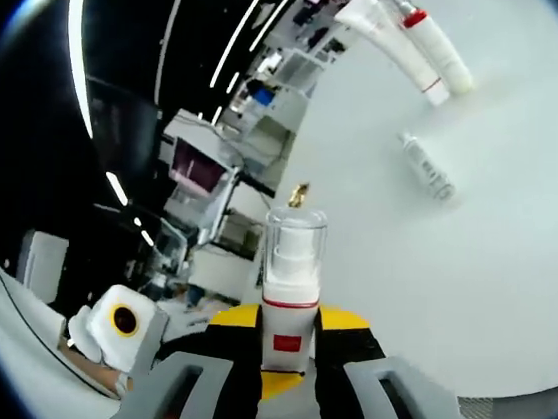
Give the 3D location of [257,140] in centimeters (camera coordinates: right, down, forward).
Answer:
(-37.2, -116.9, 345.4)

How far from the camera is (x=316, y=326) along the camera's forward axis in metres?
0.09

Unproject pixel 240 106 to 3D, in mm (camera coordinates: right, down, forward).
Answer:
(-927, -2414, 4506)

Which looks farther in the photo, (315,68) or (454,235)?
(315,68)

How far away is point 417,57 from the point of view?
17.1 centimetres

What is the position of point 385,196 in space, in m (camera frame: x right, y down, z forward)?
(0.140, -0.017, 0.255)

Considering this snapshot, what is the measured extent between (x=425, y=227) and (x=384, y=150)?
158mm

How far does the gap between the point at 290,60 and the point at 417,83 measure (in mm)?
1712

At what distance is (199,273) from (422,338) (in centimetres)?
168.3

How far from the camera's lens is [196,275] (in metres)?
1.56

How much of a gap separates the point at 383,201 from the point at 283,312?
0.22 metres

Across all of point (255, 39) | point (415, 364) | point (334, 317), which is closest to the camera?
point (334, 317)

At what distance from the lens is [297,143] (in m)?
0.70

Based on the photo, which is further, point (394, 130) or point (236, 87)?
point (236, 87)

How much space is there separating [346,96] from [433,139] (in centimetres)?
39.2

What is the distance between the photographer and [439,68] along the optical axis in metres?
0.17

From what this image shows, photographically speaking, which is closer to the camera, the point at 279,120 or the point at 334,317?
the point at 334,317

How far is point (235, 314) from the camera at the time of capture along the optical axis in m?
0.09

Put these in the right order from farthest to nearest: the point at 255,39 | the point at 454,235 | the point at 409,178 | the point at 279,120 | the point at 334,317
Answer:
the point at 255,39 → the point at 279,120 → the point at 409,178 → the point at 454,235 → the point at 334,317

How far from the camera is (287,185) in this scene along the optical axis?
1.960 ft

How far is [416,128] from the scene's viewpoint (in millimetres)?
243

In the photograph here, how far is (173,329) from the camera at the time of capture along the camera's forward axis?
15.3 cm

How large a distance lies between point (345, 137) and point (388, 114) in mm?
119
